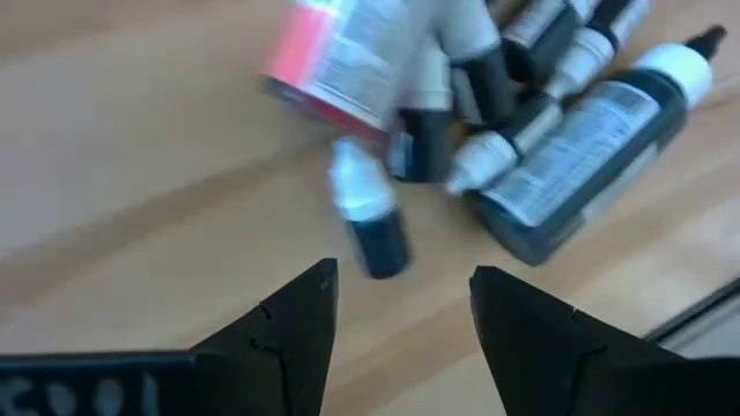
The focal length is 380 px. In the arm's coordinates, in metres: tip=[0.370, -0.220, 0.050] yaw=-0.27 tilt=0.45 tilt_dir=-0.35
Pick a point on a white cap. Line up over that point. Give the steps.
White cap: at (363, 190)
Where the gripper would land: (386, 256)
Error right in the picture: about -0.006 m
Error up in the picture: about 0.023 m
Picture right, in the arm's axes = (cos(yaw), sin(yaw)) = (cos(-0.27), sin(-0.27)) = (0.964, -0.267)
Picture up, in the arm's axes = (-sin(yaw), cos(yaw)) = (0.267, 0.964)
Move = error right * picture right + error up * picture up = -0.006 * (0.964, -0.267) + 0.023 * (0.267, 0.964) = (0.000, 0.024) m
New position = tip + move = (0.370, -0.220) + (0.000, 0.024) = (0.370, -0.196) m
Distance to move = sqrt(0.000^2 + 0.024^2) = 0.024 m
Already lined up (within 0.02 m)? 0.024 >= 0.02, so no
